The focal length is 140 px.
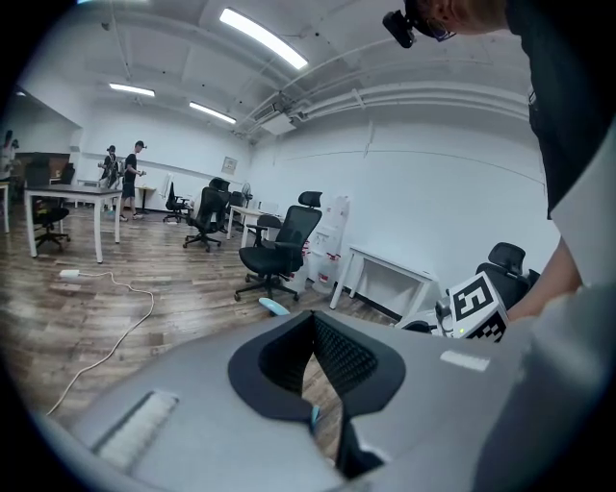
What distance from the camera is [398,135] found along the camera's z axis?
1558 mm

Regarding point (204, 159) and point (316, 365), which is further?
point (204, 159)

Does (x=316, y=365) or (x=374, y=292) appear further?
(x=374, y=292)

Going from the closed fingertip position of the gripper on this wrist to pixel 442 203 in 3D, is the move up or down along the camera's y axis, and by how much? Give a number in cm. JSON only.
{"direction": "up", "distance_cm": 52.2}

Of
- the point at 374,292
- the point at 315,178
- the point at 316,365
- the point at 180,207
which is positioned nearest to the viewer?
the point at 316,365

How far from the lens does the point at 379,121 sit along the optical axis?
1723 millimetres

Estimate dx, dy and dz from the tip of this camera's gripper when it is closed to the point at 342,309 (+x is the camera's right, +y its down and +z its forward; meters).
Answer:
(0.369, 0.706, 1.465)

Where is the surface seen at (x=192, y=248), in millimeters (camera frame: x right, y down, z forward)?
(-1836, 64, 1938)

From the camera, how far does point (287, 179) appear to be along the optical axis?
3034 mm

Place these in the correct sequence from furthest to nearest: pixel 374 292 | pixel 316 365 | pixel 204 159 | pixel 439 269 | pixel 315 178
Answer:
pixel 204 159
pixel 315 178
pixel 374 292
pixel 439 269
pixel 316 365

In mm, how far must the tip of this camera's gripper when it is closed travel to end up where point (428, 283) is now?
1277

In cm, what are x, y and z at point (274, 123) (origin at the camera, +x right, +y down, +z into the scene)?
(-77.2, -270.4, 264.6)

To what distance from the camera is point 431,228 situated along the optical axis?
137.0 cm

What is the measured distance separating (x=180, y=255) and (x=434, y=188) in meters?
3.341

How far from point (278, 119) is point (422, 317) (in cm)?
368.6

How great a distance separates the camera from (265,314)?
1.191 metres

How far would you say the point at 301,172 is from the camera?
9.038ft

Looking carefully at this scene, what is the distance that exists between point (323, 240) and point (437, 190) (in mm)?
1567

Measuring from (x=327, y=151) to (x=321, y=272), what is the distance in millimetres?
2116

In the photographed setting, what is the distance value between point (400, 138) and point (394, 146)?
154mm

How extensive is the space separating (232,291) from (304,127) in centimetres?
354.3

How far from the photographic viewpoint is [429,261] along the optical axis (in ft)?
4.515

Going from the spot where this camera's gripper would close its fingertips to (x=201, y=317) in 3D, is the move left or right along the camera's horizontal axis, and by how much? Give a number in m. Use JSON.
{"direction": "left", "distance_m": 0.838}

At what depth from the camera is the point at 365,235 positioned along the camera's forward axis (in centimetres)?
191.7

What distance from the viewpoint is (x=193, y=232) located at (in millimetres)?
2629

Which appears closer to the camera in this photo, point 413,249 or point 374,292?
point 413,249

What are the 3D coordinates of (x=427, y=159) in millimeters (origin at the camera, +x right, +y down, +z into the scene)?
(1456, -1043, 1346)
